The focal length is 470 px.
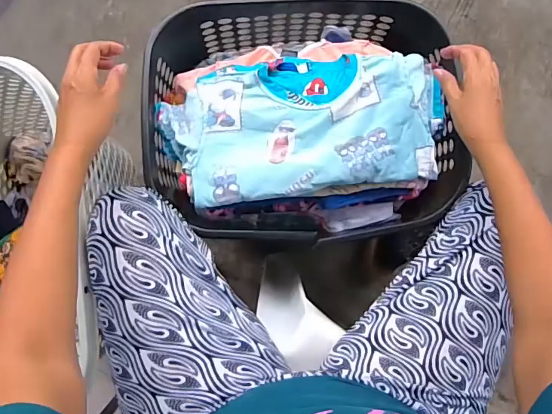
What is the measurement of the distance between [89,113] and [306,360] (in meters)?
0.369

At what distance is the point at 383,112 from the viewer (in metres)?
0.562

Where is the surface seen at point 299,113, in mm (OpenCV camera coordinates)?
(30, -114, 560)

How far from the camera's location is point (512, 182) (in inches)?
15.52

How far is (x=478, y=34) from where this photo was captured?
101.0 centimetres

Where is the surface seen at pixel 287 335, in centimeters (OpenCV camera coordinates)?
(1.6, 16.2, 56.9)

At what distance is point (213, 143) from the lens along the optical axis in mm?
567

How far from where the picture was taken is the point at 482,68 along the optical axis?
45.1cm

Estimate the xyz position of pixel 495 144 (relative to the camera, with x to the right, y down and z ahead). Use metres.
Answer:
(0.218, -0.055, 0.420)

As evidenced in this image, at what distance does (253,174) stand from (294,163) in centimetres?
4.9

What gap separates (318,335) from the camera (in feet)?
1.817

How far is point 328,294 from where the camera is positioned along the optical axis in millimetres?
988

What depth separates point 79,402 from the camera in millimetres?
311

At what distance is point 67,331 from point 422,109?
500mm

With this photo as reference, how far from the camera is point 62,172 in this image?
386 millimetres
